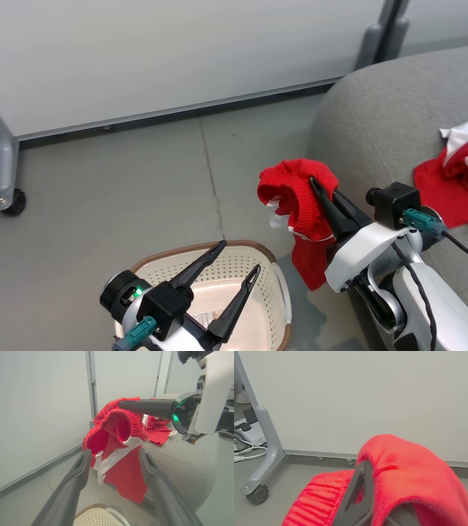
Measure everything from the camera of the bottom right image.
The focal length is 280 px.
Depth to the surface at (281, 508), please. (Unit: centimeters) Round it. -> 84 centimeters
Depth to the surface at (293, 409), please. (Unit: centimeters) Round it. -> 84 centimeters
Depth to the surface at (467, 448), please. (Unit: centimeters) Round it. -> 73 centimeters
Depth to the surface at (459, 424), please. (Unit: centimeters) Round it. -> 70 centimeters
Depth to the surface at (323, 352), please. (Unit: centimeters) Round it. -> 70 centimeters
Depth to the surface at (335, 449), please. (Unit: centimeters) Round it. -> 89 centimeters
